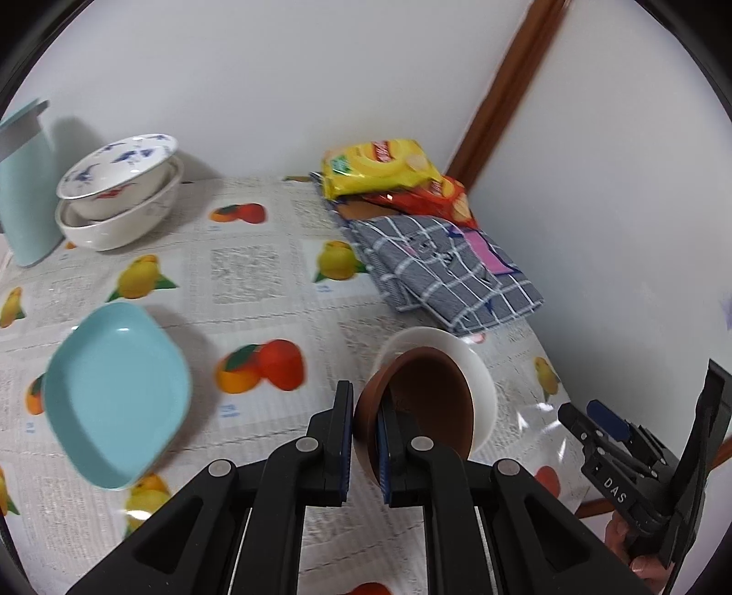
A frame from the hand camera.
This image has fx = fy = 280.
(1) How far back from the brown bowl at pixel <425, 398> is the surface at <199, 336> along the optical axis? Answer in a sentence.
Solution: With the brown bowl at pixel <425, 398> set to zero depth, the surface at <199, 336> sits at 10.5 centimetres.
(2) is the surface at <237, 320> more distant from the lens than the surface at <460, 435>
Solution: Yes
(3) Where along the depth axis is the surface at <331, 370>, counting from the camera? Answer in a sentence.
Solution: The surface at <331, 370> is at a depth of 26.4 centimetres.
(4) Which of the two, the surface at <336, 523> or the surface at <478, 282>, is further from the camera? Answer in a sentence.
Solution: In this photo, of the surface at <336, 523> and the surface at <478, 282>, the more distant one is the surface at <478, 282>.
